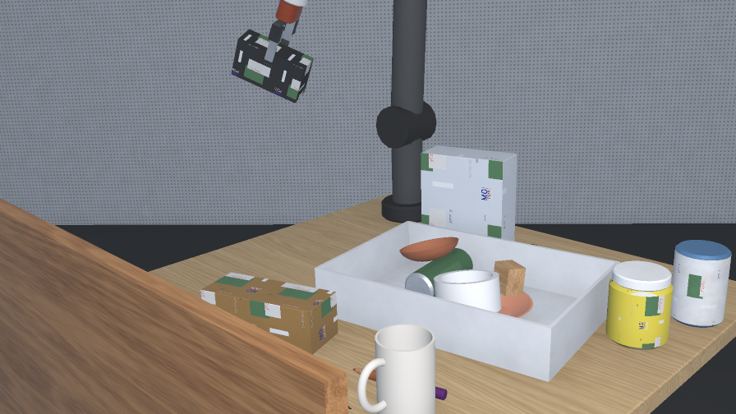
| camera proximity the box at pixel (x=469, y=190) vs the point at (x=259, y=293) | The point at (x=259, y=293) |
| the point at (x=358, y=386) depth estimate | 2.8 feet |
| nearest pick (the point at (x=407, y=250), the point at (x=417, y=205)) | The point at (x=407, y=250) |
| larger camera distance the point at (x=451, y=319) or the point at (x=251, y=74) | The point at (x=251, y=74) |
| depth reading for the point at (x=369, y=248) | 4.1 feet |
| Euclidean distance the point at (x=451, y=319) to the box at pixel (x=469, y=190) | 1.0 feet |
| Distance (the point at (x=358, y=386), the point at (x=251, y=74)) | 3.6 feet |
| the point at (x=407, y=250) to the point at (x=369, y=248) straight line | 0.2 feet |
